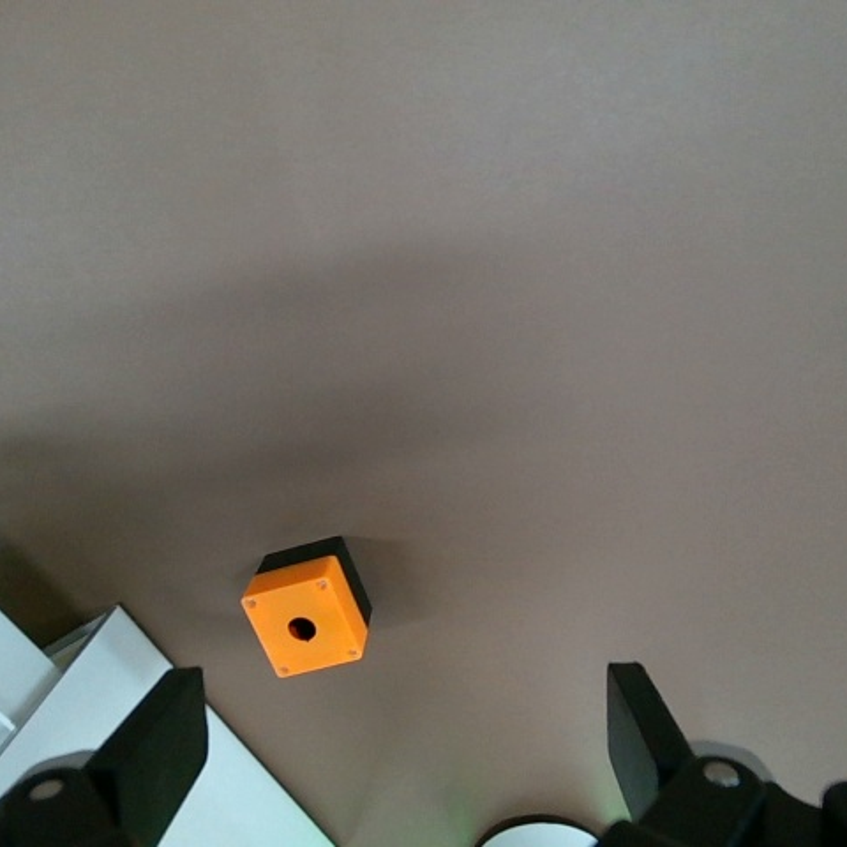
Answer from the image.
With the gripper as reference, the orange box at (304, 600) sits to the left.
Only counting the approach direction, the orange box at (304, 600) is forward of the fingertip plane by 34 cm.
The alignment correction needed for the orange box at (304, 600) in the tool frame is 10 cm to the left and 11 cm down.
